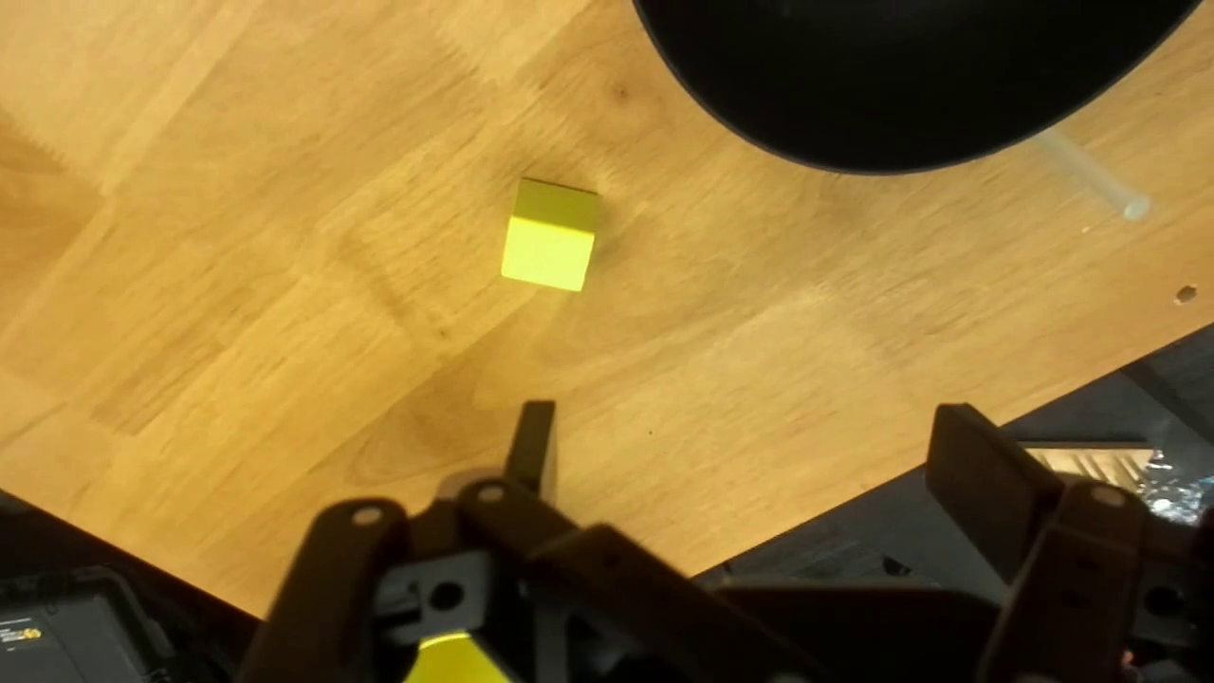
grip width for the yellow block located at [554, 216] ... 35 millimeters
